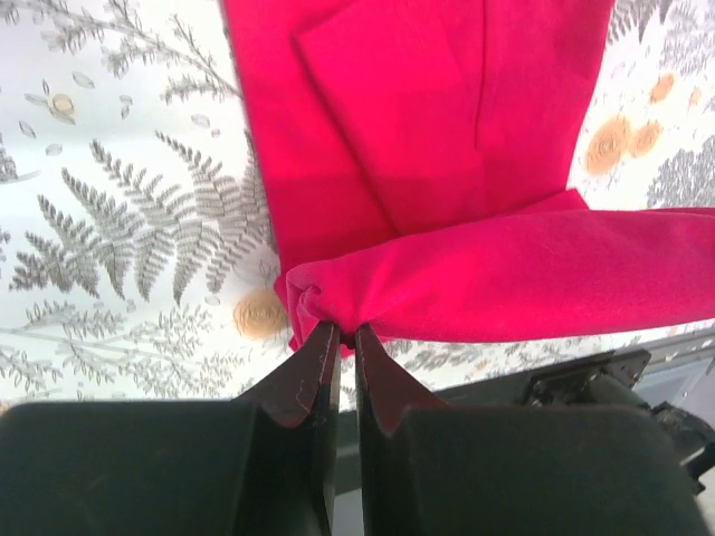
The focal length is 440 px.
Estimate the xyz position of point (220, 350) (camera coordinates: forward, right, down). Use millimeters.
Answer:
(294, -86, 52)

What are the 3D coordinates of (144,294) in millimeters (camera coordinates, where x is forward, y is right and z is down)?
(253, -118, 13)

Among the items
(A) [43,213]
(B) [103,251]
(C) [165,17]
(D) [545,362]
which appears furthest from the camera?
(D) [545,362]

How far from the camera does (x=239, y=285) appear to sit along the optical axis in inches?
10.79

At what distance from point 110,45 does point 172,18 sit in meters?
0.03

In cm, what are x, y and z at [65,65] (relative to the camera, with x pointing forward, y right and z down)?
(18.6, -12.2, -8.9)

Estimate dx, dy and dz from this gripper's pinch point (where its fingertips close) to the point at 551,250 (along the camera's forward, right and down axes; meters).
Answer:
(0.015, 0.078, -0.026)

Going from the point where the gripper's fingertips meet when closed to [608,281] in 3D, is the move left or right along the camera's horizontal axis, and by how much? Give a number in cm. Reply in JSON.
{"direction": "right", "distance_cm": 9.7}

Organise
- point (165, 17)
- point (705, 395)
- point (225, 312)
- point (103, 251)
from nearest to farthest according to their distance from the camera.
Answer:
point (165, 17) → point (103, 251) → point (225, 312) → point (705, 395)

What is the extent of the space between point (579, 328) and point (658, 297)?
0.03m

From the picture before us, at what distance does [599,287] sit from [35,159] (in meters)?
0.25

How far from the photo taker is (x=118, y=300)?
24.9 centimetres

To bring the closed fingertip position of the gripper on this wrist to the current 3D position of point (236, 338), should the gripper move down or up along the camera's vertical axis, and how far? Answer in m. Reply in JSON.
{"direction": "down", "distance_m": 0.027}

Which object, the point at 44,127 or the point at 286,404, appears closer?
the point at 286,404

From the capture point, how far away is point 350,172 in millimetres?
259

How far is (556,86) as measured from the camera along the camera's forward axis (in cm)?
27.6

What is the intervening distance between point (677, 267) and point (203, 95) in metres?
0.22

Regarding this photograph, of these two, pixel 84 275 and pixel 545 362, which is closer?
pixel 84 275

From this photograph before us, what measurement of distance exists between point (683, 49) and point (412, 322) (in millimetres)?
330

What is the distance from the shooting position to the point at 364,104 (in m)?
0.23

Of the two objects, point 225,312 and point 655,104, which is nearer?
point 225,312

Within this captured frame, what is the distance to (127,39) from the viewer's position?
7.47 inches

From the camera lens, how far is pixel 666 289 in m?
0.16

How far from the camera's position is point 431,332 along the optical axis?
0.16 m

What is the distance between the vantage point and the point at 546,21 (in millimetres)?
255

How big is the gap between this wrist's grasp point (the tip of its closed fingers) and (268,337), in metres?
0.17

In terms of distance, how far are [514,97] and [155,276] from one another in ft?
0.79
